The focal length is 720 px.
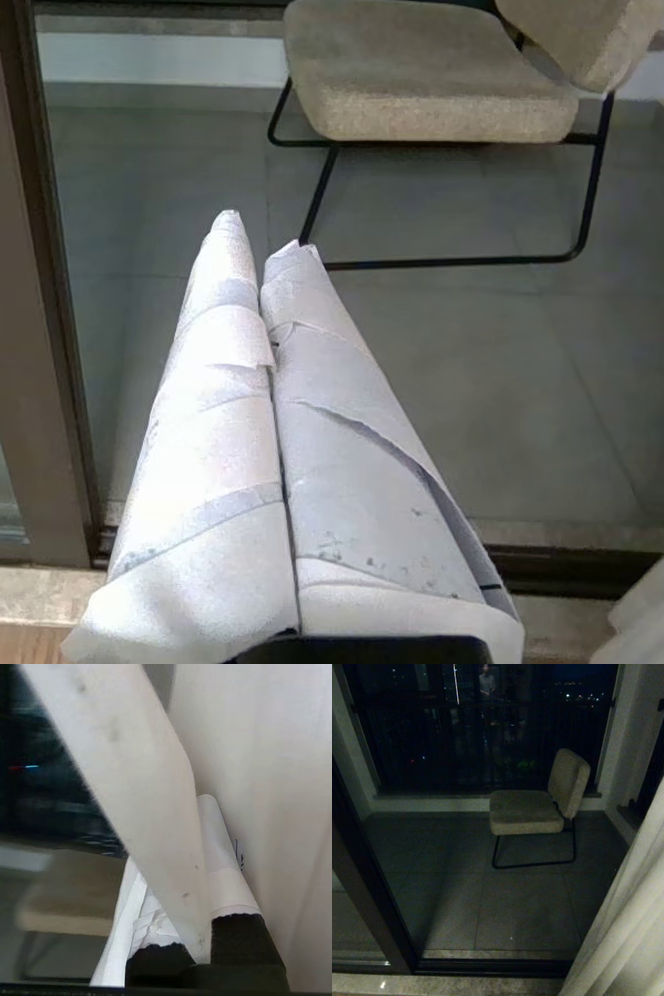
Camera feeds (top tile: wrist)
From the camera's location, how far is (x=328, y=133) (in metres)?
1.46

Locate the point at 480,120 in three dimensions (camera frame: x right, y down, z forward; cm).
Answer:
(28.5, -41.6, 149.4)

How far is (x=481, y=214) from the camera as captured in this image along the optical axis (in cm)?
184.8

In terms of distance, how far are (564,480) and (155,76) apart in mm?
1586

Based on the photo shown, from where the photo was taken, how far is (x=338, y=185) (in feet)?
6.12

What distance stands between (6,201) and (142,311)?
0.87 meters

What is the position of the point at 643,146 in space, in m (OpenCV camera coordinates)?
(0.827, -0.502, 2.131)

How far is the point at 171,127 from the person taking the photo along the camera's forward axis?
197.8cm

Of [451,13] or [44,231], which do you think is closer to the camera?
[44,231]

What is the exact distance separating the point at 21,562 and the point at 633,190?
1.70 metres

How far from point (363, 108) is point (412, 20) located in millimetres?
483

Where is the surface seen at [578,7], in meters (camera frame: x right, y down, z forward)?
(0.486, -0.656, 1.561)

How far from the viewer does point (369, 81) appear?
1487 millimetres

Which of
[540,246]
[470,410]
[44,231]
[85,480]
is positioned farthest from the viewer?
[540,246]

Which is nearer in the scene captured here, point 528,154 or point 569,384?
point 569,384

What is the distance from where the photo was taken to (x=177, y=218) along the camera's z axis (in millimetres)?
1694

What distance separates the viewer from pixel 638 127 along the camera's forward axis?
7.220ft

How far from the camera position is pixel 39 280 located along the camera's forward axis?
2.180 feet

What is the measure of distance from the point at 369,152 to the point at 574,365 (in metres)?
0.81

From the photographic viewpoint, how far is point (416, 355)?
147.4 centimetres

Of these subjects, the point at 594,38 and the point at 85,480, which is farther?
the point at 594,38

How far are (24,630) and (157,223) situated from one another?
1.00m

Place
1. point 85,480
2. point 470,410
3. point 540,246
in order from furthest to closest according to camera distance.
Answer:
point 540,246
point 470,410
point 85,480
